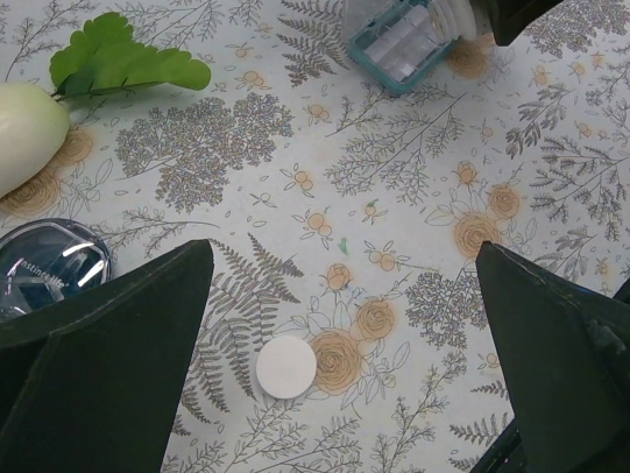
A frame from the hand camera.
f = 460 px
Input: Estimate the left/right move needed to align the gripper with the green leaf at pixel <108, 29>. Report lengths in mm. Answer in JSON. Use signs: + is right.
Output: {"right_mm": -188}
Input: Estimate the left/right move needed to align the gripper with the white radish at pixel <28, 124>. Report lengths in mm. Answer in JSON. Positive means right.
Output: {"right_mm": -199}
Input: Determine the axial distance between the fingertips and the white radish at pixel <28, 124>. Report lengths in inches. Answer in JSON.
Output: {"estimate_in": 5.2}
